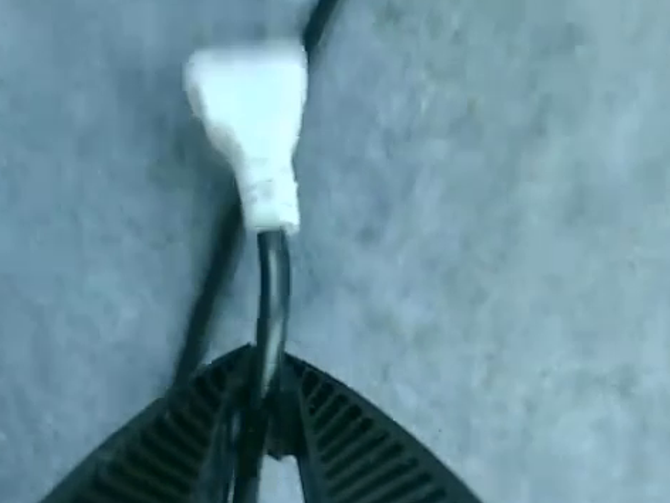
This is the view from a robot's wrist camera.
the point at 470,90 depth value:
147 millimeters.
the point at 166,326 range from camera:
138 millimeters.
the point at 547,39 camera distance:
150 millimeters.
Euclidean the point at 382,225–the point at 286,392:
48 millimeters.
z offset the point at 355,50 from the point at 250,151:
31 millimeters.
